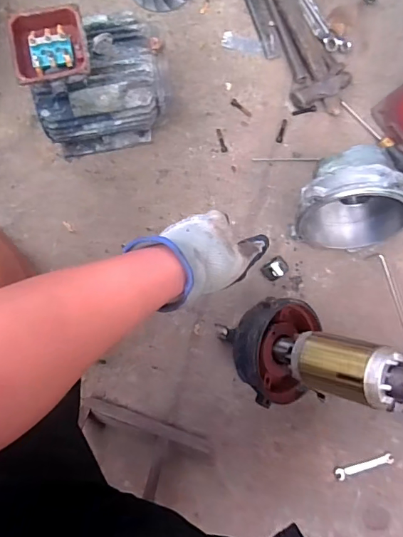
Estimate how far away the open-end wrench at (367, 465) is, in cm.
82.9
